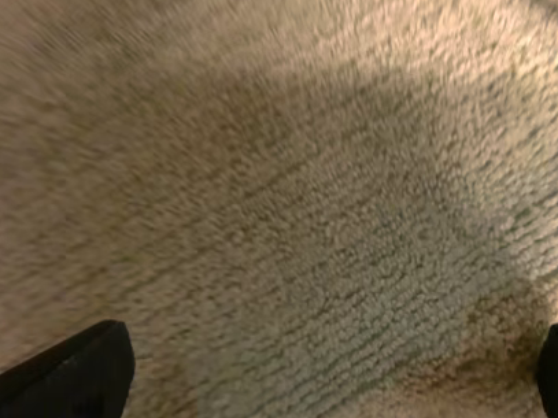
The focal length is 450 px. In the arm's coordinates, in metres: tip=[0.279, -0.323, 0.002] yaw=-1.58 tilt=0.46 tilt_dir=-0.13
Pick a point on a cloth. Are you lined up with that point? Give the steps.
Cloth: pixel (336, 155)
Spot straight below the gripper: (326, 336)
Gap right in the image ~ 0.003 m
Gap up in the image ~ 0.042 m
Image right, in the arm's axes = (cos(yaw), sin(yaw)) = (cos(-1.58), sin(-1.58)) = (-0.009, -1.000)
Image up, in the arm's axes = (-sin(yaw), cos(yaw)) = (1.000, -0.009)
Move = gap right * image right + gap up * image up = 0.003 * (-0.009, -1.000) + 0.042 * (1.000, -0.009) = (0.042, -0.003) m
Target = tip + move = (0.279, -0.323) + (0.042, -0.003) = (0.321, -0.326) m
Length of the move = sqrt(0.042**2 + (-0.003)**2) = 0.042 m
Lined up (within 0.02 m)? 0.042 >= 0.02, so no
